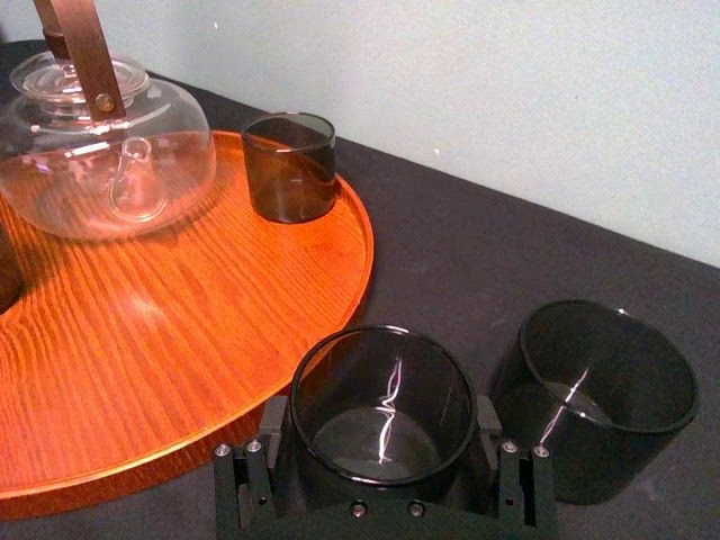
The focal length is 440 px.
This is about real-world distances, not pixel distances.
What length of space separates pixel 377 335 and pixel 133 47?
25.08 inches

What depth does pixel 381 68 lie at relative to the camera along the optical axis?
0.401 meters

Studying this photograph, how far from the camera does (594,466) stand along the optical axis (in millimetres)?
161

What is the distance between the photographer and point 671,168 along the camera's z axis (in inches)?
12.09

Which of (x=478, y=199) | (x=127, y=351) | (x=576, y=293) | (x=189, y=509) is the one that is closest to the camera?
(x=189, y=509)

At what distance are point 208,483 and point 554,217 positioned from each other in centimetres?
30.5

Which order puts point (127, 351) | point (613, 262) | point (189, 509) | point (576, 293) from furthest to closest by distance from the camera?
point (613, 262) > point (576, 293) > point (127, 351) > point (189, 509)

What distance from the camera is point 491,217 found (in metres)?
0.349

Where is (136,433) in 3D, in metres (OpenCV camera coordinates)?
(-0.101, 0.070, 0.196)

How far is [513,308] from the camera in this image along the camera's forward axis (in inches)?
10.66

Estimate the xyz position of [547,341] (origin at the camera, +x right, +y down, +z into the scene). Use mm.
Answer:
(86, 30, 205)

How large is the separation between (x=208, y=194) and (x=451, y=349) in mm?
231

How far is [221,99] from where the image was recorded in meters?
0.530

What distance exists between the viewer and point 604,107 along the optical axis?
0.312 metres

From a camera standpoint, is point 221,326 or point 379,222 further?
point 379,222

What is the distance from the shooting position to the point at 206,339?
0.240 meters

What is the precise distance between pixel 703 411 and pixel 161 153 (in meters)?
0.341

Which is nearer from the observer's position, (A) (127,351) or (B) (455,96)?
(A) (127,351)

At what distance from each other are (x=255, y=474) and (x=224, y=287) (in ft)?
0.488

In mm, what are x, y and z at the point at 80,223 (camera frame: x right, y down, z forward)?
(-179, -34, 279)

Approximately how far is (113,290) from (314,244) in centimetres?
12.9

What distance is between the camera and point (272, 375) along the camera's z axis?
0.731ft

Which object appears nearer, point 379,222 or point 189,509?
point 189,509
